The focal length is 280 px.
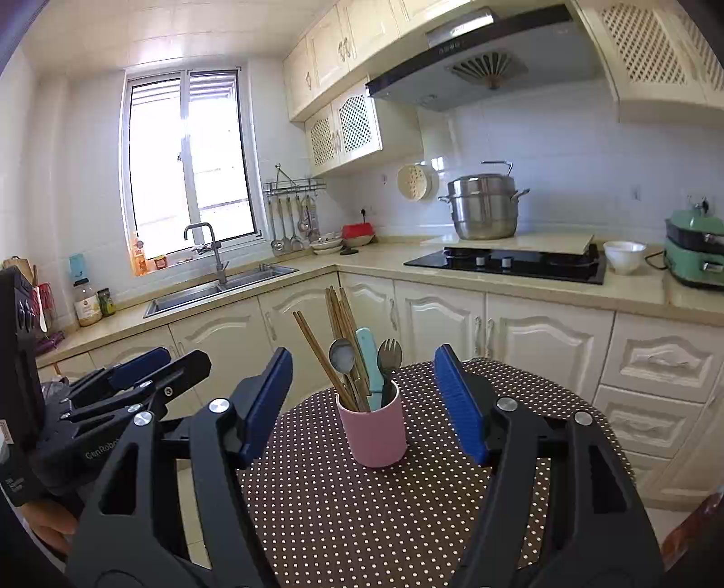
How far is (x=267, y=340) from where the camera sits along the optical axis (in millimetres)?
1202

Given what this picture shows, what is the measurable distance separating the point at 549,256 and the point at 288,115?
1.811 m

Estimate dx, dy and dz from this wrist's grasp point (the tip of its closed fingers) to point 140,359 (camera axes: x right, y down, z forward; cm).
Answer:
(-17.2, 2.4, 2.9)

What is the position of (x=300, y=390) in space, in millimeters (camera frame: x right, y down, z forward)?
(-323, 568, 1342)

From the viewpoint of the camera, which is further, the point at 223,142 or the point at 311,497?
the point at 223,142

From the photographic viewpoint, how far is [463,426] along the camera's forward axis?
8.0 cm

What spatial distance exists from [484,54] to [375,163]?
41.56 inches

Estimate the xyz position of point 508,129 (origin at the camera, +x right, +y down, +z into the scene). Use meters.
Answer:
(0.668, -0.695, 1.022)

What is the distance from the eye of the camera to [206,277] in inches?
58.66

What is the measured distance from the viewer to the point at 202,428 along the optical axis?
0.064m

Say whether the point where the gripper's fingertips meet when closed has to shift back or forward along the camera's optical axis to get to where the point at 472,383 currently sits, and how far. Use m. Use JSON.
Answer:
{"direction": "back", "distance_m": 0.041}

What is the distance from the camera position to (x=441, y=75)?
0.832 metres

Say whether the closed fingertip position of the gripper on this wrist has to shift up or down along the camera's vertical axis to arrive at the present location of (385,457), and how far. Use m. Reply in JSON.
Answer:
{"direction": "down", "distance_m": 0.198}

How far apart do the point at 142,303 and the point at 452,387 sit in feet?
5.627

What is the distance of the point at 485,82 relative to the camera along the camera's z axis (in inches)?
32.62

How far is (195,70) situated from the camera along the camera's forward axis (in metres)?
1.265

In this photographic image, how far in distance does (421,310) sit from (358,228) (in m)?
0.992

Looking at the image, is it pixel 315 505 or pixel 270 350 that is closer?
pixel 315 505

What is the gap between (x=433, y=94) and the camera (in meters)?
1.050

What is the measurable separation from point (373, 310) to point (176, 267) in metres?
1.167

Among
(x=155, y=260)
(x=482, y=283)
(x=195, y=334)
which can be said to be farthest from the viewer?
(x=155, y=260)

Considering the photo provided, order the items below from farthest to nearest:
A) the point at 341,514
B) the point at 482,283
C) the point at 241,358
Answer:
the point at 241,358, the point at 482,283, the point at 341,514

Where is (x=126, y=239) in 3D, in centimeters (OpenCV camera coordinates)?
(-136.2, -23.6, 117.2)

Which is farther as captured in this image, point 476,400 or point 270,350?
point 270,350

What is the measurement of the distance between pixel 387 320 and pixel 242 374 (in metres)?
0.701

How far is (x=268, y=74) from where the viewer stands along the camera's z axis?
1.524 meters

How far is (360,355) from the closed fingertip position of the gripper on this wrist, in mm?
244
